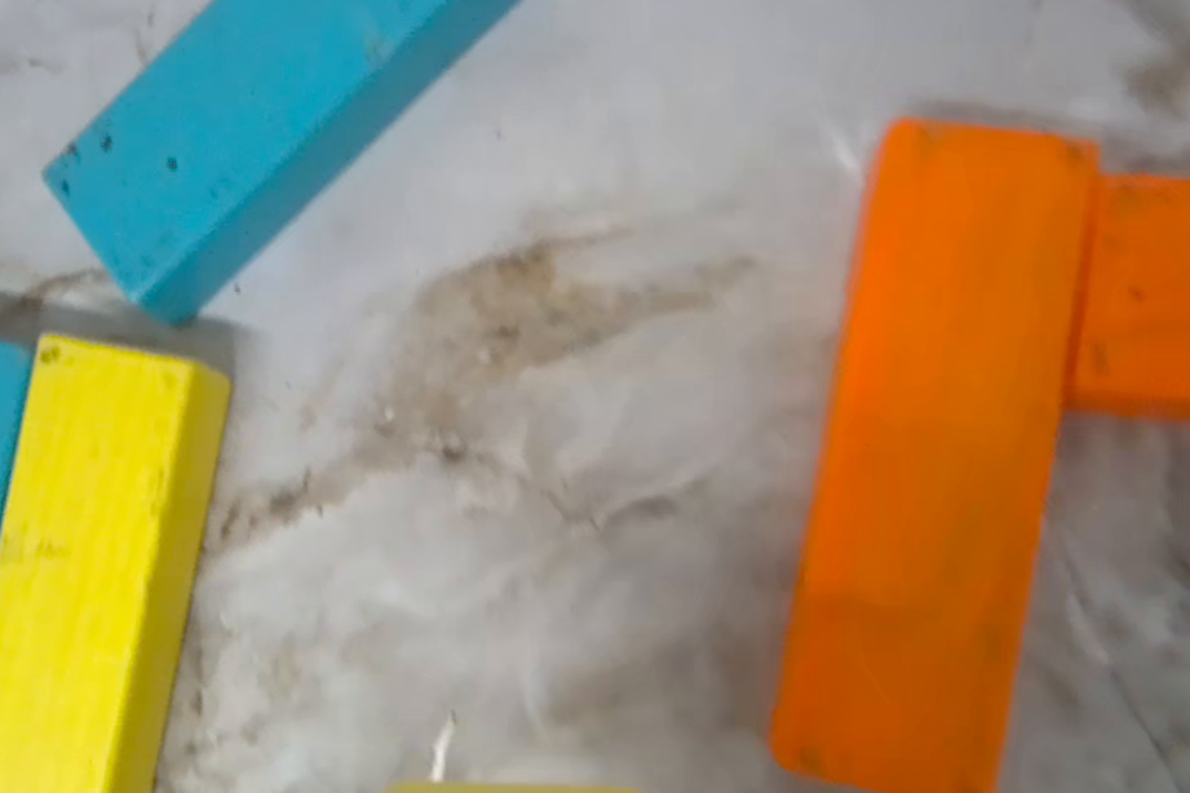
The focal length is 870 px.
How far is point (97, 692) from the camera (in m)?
0.142
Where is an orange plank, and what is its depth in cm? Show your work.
Location: (972, 242)
Endpoints: (878, 792), (992, 131)
Apparent span = √((992 − 878)² + (792 − 131)²) = 671 px
Actual span ≈ 8.8 cm
Distance = focal length × actual span ÷ apparent span = 870 × 8.8 ÷ 671 = 11.4 cm
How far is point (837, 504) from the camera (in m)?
0.123
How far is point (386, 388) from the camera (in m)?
0.151
